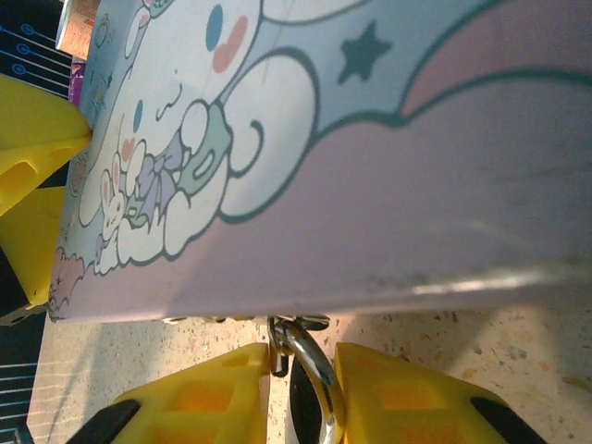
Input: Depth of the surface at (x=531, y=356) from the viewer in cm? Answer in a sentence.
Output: The estimated depth of the surface at (x=531, y=356) from the camera is 8.0 centimeters.
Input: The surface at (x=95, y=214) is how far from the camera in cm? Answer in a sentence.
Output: From the lens, the surface at (x=95, y=214) is about 9.6 centimeters away.
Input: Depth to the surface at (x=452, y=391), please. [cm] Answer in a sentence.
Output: The distance from the camera to the surface at (x=452, y=391) is 6.5 centimeters.
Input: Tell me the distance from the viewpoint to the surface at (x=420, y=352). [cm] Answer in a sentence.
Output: From the viewpoint of this photo, the surface at (x=420, y=352) is 9.9 centimeters away.
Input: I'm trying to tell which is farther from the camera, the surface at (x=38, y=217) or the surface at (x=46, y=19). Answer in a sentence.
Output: Between the surface at (x=46, y=19) and the surface at (x=38, y=217), the one that lies farther from the camera is the surface at (x=46, y=19).
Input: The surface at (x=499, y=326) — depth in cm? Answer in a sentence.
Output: The distance between the lens and the surface at (x=499, y=326) is 8.6 centimeters.
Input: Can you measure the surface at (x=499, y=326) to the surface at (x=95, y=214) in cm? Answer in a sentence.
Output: The estimated distance from the surface at (x=95, y=214) to the surface at (x=499, y=326) is 10.7 centimeters.
